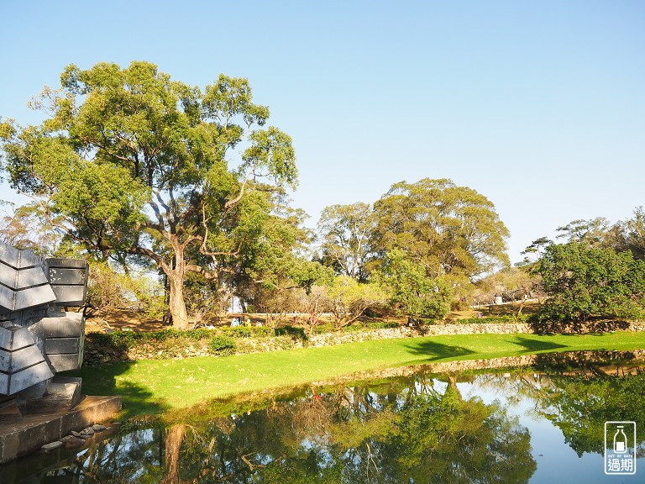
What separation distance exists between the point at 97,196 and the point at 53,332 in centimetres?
1256

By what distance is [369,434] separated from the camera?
12031 millimetres

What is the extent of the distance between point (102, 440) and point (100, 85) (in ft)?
71.2

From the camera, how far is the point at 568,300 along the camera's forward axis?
127ft

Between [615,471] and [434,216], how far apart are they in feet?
138

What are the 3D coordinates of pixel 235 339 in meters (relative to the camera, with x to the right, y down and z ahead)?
(-5.46, 6.15, 27.00)

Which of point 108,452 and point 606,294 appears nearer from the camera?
point 108,452

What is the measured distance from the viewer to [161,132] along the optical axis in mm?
25484

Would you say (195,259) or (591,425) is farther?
(195,259)

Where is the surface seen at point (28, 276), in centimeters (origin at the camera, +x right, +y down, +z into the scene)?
(-736, 85, 1077)

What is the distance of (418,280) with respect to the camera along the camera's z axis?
38125mm

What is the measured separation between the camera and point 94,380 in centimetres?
1759

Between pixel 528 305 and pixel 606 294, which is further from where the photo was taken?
pixel 528 305

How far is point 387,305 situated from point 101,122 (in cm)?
2656

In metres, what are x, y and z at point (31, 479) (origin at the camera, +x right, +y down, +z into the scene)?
(-5.70, 4.64, 8.41)

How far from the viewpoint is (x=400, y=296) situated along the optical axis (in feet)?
124

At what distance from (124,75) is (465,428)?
2506cm

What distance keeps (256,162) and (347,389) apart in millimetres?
17380

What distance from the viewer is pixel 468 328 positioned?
1604 inches

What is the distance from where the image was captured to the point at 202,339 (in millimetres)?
25469

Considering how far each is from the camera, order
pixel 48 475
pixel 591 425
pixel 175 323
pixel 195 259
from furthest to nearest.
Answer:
1. pixel 195 259
2. pixel 175 323
3. pixel 591 425
4. pixel 48 475

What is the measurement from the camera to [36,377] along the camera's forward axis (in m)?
10.6

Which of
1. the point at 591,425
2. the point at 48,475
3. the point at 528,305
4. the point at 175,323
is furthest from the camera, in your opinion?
the point at 528,305
